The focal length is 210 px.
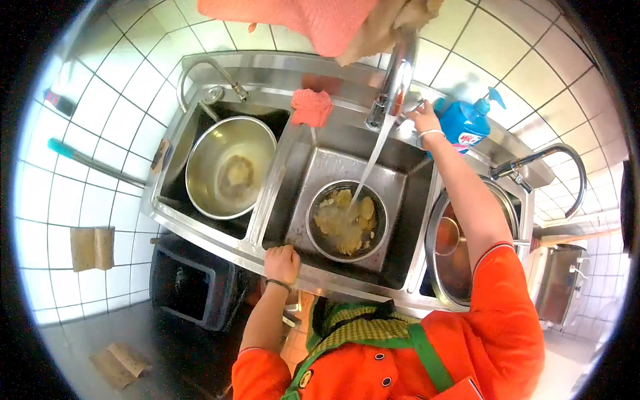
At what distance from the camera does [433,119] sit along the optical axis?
0.349m

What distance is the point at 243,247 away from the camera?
20.63 inches

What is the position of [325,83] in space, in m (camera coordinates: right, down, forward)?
(-0.002, -0.352, 0.510)

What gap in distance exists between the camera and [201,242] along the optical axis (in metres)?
0.517

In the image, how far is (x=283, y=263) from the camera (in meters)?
0.467

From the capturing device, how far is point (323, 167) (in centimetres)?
78.6

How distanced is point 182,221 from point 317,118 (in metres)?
0.517

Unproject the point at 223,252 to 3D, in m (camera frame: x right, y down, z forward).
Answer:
(-0.295, 0.132, 0.524)

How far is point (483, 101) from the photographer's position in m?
0.296

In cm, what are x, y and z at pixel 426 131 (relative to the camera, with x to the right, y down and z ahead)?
(19.1, -14.5, 33.9)

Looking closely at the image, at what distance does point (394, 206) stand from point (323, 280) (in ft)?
1.336

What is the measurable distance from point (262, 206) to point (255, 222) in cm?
4.6

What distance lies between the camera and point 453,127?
0.400 m

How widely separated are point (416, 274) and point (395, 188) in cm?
36.1

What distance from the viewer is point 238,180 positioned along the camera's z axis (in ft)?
2.512

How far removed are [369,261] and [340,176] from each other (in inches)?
13.49

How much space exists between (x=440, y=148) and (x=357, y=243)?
44.9 cm

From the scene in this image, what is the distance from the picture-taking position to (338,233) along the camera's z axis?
0.701m
